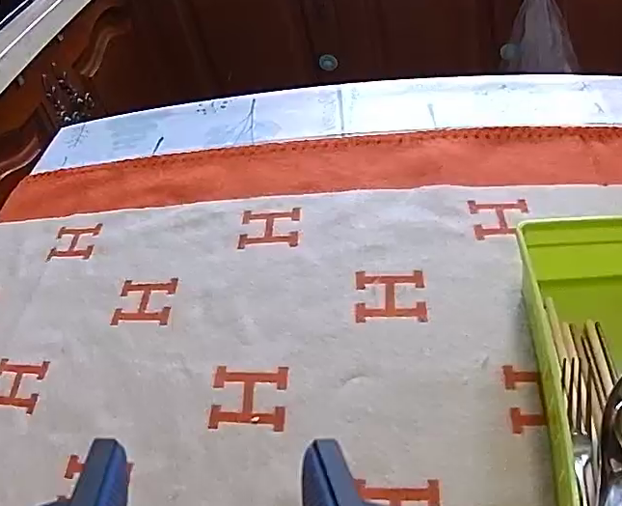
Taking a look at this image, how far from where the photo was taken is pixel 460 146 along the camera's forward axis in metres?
0.485

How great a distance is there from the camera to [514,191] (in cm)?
43.7

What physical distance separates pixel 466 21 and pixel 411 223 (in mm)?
795

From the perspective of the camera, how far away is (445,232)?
0.418 metres

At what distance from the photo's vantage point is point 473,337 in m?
0.350

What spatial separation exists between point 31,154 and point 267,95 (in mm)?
349

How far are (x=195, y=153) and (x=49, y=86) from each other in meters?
0.364

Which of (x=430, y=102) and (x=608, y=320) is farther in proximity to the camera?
(x=430, y=102)

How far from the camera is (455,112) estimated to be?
532 millimetres

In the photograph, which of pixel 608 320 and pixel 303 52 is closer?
pixel 608 320

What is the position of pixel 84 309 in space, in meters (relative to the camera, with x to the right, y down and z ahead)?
(-0.170, 0.042, 0.421)

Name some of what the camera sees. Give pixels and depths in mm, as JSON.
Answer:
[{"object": "lime-green utensil tray", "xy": [598, 232], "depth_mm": 344}, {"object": "orange-bordered cloth", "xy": [260, 333], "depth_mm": 379}]

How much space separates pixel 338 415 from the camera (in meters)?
0.326

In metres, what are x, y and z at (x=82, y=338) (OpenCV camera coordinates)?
(-0.164, 0.061, 0.399)

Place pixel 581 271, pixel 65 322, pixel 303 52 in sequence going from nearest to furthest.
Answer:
pixel 581 271
pixel 65 322
pixel 303 52

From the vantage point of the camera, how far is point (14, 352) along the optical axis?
40.0 cm

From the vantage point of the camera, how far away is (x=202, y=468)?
31.3 centimetres

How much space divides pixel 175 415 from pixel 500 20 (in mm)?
1003
